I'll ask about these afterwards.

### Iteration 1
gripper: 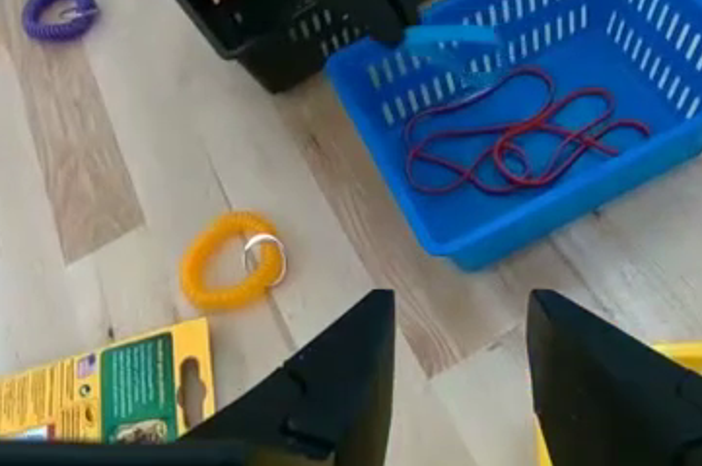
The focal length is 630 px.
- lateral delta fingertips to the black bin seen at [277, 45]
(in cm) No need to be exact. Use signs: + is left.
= +7

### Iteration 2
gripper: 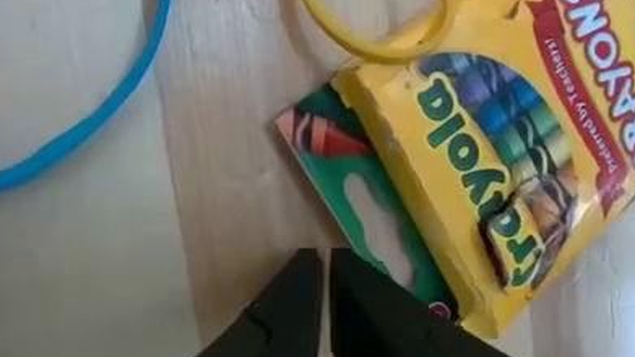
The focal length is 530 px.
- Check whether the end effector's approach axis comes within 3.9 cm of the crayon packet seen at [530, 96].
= No

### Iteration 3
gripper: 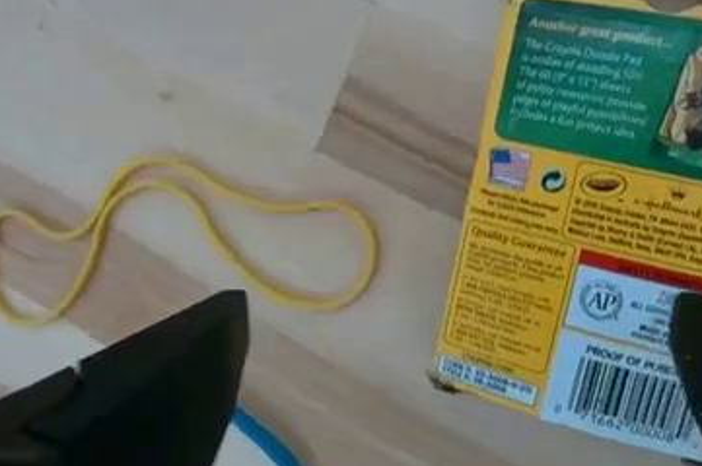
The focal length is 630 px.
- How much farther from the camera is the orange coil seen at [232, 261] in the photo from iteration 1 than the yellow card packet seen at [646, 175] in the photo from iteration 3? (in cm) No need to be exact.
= 17

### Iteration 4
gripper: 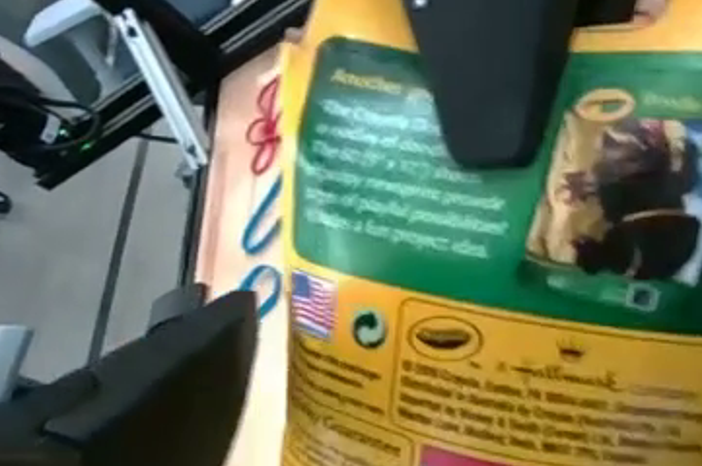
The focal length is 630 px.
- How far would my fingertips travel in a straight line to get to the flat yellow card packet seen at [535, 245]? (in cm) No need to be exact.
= 4

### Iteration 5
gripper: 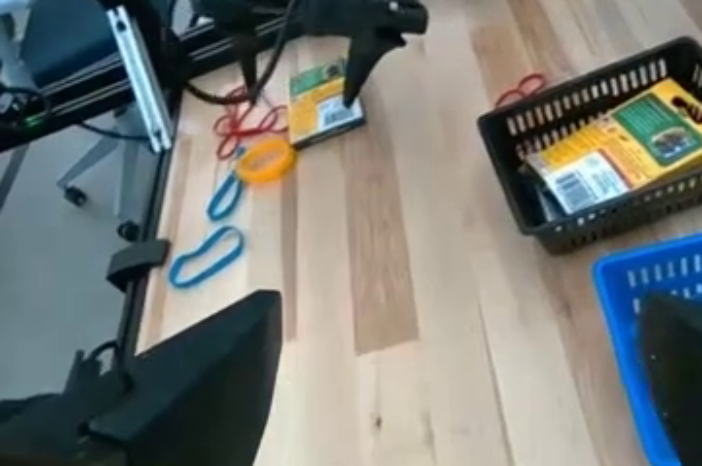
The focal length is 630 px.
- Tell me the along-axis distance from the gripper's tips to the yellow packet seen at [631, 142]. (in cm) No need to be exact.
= 31

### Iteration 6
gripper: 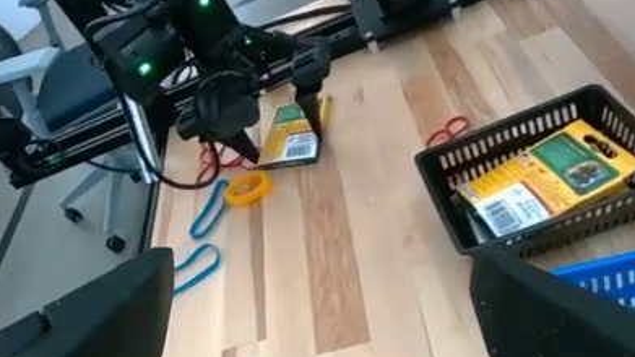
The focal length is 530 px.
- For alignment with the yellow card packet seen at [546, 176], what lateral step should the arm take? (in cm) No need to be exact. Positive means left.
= -20
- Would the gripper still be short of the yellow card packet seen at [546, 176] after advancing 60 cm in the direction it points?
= No
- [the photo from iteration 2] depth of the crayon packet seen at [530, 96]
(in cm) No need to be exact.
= 10
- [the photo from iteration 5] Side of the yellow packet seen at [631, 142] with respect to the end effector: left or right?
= right
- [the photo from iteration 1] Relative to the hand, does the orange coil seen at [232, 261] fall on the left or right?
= left
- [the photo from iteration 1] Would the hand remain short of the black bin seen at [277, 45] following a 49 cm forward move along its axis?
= No
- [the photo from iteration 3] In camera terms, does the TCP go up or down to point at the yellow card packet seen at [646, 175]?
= up
